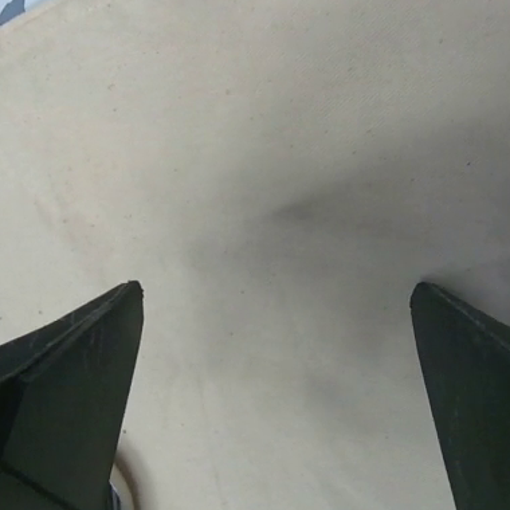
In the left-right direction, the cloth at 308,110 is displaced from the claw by 9 millimetres to the right.
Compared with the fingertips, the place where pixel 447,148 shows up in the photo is higher.
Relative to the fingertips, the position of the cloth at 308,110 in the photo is higher.
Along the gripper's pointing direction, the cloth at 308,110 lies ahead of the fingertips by 43 millimetres.
